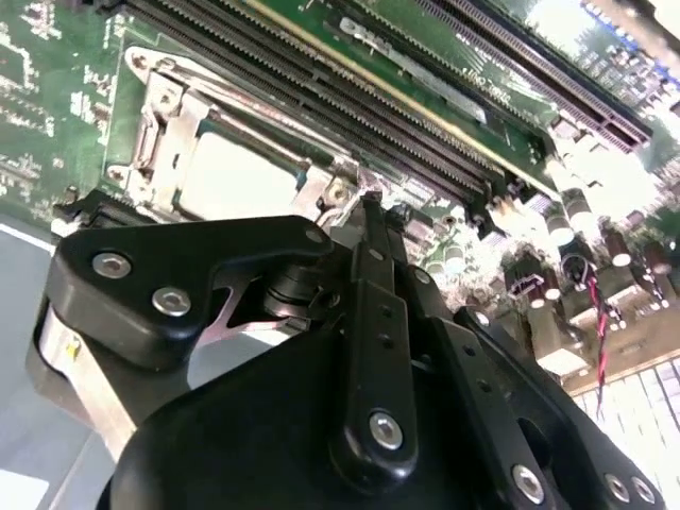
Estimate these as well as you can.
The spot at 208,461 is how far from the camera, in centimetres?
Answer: 5.4 centimetres.
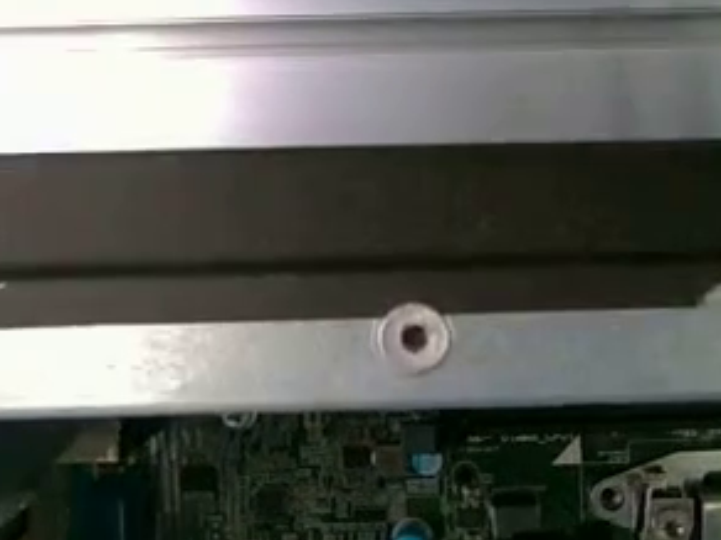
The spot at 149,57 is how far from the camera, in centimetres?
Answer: 25.3 centimetres.
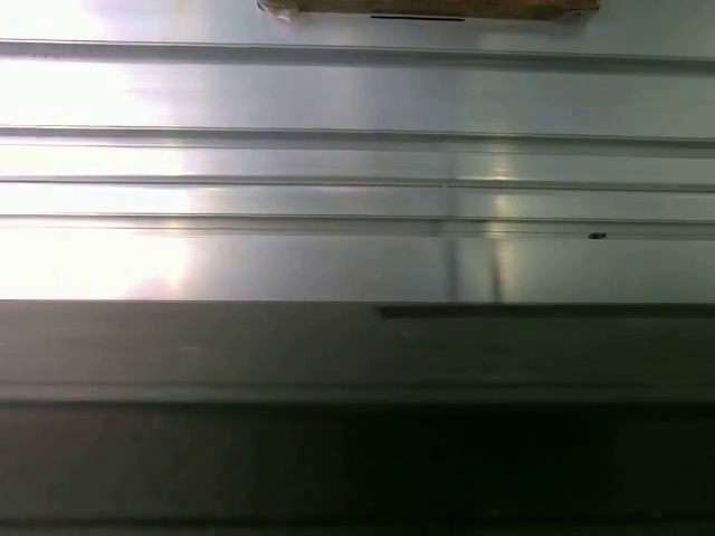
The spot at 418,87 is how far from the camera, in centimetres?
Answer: 20.9 centimetres.
